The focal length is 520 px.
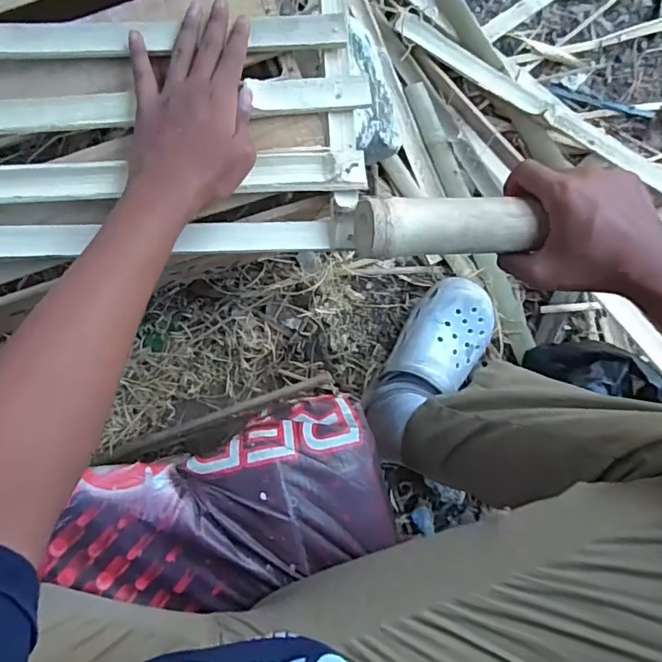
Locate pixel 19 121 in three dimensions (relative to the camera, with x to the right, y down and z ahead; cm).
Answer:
(-27.3, -18.4, 40.1)

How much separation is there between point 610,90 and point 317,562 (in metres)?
0.787

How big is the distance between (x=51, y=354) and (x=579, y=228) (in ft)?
1.261

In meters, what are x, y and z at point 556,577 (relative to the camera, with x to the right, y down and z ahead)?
(0.145, 0.159, 0.403)

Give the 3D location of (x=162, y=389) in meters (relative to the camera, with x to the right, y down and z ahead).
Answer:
(-0.254, 0.081, 0.760)

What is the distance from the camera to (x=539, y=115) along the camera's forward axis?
0.744 m

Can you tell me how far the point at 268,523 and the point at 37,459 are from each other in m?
0.282

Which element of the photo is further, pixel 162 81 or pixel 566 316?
pixel 566 316

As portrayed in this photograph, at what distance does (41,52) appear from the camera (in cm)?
39.2

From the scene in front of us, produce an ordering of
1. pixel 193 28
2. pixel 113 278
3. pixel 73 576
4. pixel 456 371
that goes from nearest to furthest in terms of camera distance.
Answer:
pixel 113 278
pixel 193 28
pixel 73 576
pixel 456 371

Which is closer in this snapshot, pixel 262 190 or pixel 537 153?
pixel 262 190

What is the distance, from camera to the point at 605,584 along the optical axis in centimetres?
38.9

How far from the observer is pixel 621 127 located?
81.8cm

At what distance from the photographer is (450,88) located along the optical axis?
2.515 feet

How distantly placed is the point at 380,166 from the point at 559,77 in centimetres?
30.9

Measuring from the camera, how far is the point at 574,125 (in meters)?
0.751

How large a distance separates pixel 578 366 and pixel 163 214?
55.1cm

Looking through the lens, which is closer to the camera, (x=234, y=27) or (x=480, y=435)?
(x=234, y=27)

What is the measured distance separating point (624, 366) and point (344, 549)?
0.391 meters

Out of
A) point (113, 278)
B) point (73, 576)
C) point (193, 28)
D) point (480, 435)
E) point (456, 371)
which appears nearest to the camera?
point (113, 278)

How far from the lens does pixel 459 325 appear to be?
0.745m

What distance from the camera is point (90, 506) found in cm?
50.5

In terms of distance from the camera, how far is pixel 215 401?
79.7cm
